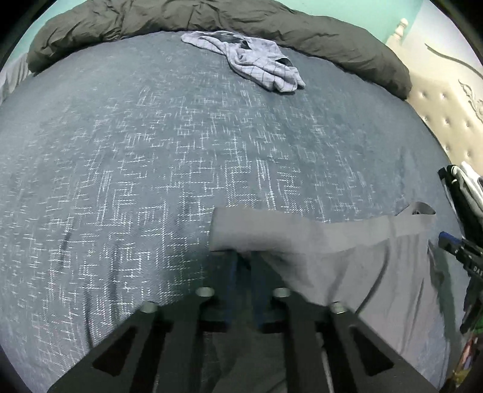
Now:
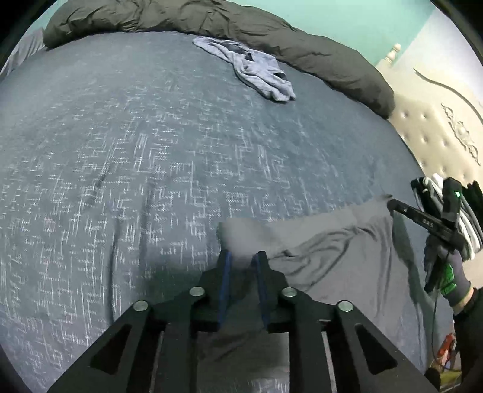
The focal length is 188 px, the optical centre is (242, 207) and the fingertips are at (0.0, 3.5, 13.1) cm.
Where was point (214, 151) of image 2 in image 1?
[195, 181]
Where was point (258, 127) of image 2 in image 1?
[257, 132]
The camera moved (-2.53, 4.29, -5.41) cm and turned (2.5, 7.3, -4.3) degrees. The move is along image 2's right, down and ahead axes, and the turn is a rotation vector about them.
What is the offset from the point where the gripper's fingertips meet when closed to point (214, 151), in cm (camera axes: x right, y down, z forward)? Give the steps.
Match in image 1: (195, 181)
Lens distortion: small
With the camera's turn undone = (195, 181) rotated by (-2.5, -7.3, 4.3) degrees = (171, 184)
Disparity in x = 171 - 214 = -43 px
Pixels from centre = 171 - 242 = -71 px
Depth = (focal length * move right - pixels from centre * move ahead) / disparity = (188 * (-2.53) - (-71) * (-5.41)) / (-43) = (-475.64 - 384.11) / (-43) = -859.75 / (-43) = 20.0 cm
Right of the camera ≈ -3.1 cm
Down from the camera ≈ -6.2 cm
Offset = (right, down, depth) - fingertips = (-3.1, -6.2, 20.0) - (0.0, 3.5, 13.1) = (-3.1, -9.7, 6.9) cm
Would the fingertips close on that exact spot? no
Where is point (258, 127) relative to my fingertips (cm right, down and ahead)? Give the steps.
Match in image 1: (257, 132)
Lens distortion: small
With the camera's turn undone = (257, 132) rotated by (-2.5, -7.3, 4.3) degrees = (238, 142)
Disparity in x = 238 - 258 = -20 px
Pixels from centre = 238 - 242 = -4 px
Depth = (focal length * move right - pixels from centre * move ahead) / disparity = (188 * (-2.53) - (-4) * (-5.41)) / (-20) = (-475.64 - 21.64) / (-20) = -497.28 / (-20) = 24.9 cm
Right of the camera ≈ 2.3 cm
Down from the camera ≈ -11.4 cm
Offset = (right, down, depth) - fingertips = (2.3, -11.4, 24.9) - (0.0, 3.5, 13.1) = (2.3, -14.9, 11.8) cm
Would the fingertips close on that exact spot? no
